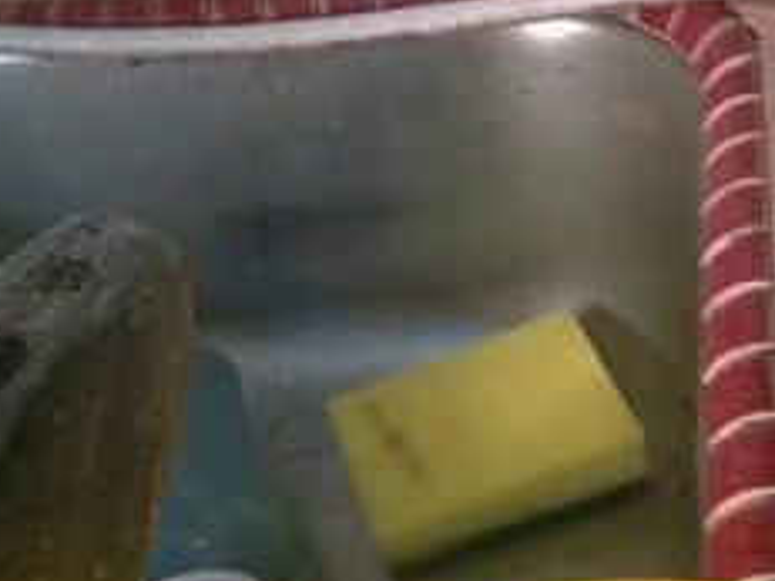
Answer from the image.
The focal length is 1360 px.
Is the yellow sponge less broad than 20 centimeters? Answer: yes
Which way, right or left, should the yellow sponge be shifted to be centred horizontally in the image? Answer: left
